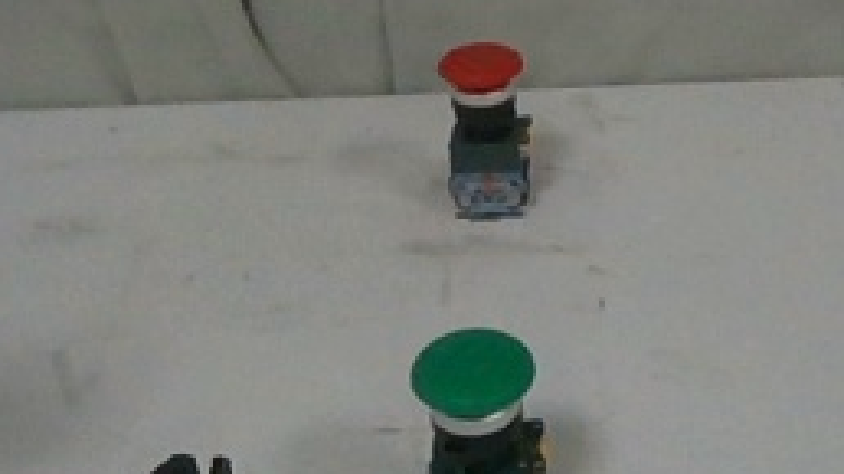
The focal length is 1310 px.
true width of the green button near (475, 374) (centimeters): 3.6
